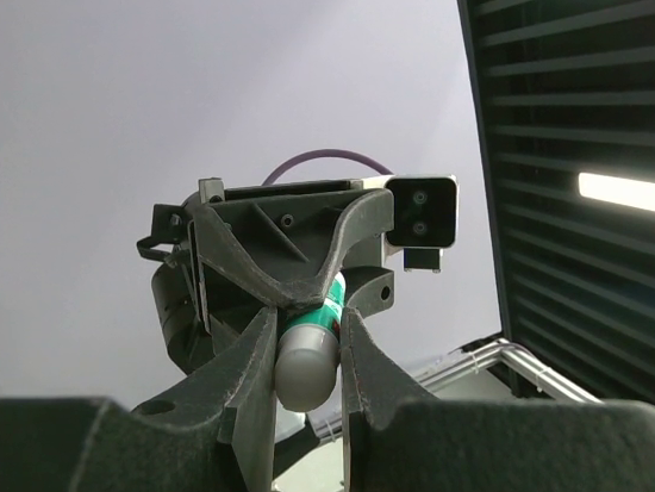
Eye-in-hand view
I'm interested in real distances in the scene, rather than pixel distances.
Euclidean distance the spot at x=475, y=355 to the spot at x=409, y=363: 150 mm.
measured distance the spot at x=244, y=184 to the spot at x=343, y=348: 667 mm.
the spot at x=580, y=138 z-depth: 2123 mm.
the spot at x=475, y=355 z distance from camera: 969 mm.
